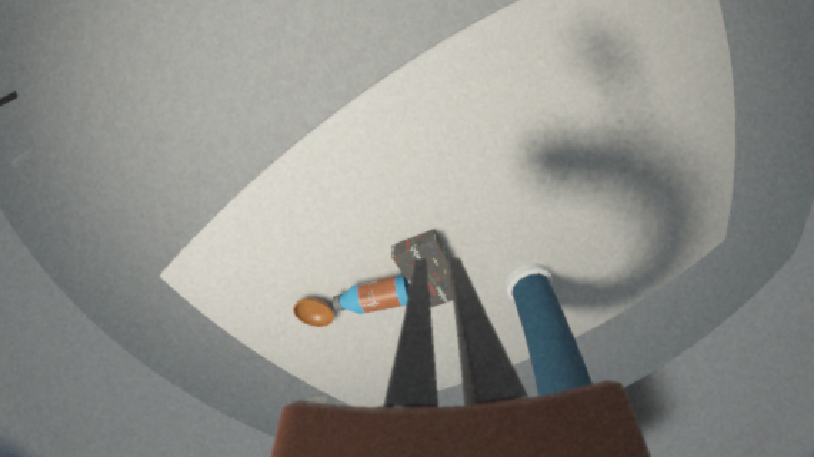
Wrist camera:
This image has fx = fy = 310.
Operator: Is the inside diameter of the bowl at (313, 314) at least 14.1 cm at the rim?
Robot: no
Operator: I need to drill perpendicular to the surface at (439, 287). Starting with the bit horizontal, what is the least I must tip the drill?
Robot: 90°
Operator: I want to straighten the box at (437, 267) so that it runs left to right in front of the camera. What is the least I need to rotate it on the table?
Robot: 64°
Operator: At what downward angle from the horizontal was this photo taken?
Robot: 54°
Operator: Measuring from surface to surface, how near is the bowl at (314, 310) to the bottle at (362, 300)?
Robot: 2.3 cm
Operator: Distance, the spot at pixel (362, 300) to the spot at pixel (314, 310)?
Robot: 14.5 cm
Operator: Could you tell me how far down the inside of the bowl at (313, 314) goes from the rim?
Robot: 1.8 cm
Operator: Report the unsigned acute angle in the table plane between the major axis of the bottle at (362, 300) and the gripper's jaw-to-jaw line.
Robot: 16°
